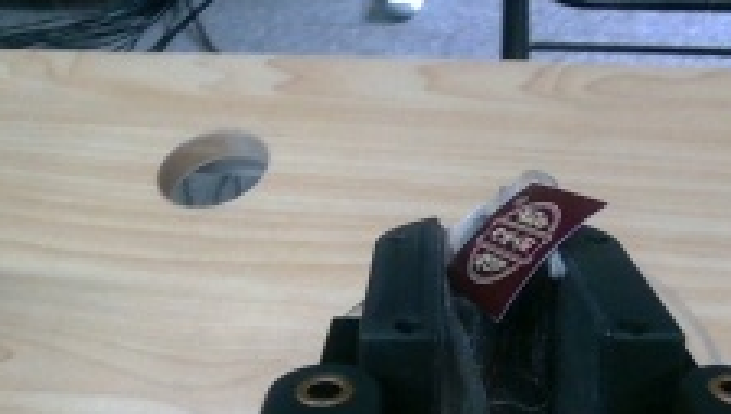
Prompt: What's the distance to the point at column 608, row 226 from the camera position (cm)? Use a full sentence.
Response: Measured from the camera, the point at column 608, row 226 is 26.6 centimeters away.

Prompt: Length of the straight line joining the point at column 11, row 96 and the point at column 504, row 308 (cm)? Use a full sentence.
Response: The segment joining the point at column 11, row 96 and the point at column 504, row 308 has a length of 36.4 centimeters.

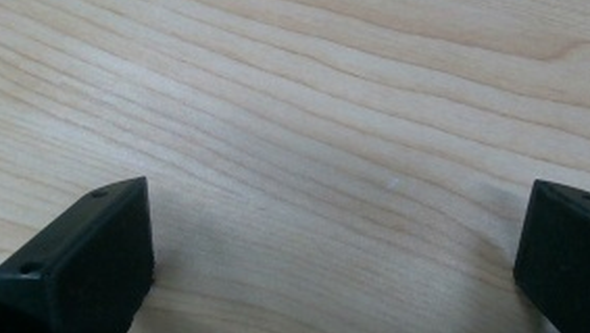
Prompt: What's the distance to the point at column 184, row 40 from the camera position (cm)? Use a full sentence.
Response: Measured from the camera, the point at column 184, row 40 is 13.6 centimeters away.

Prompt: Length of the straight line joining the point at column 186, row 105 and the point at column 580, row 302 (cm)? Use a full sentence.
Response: The segment joining the point at column 186, row 105 and the point at column 580, row 302 has a length of 10.0 centimeters.

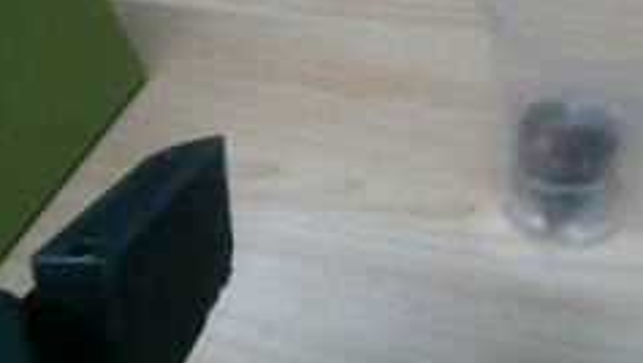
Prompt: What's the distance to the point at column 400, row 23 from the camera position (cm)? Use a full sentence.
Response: Measured from the camera, the point at column 400, row 23 is 30.3 centimeters away.

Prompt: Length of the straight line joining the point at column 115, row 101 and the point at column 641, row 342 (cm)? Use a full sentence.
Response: The segment joining the point at column 115, row 101 and the point at column 641, row 342 has a length of 24.3 centimeters.

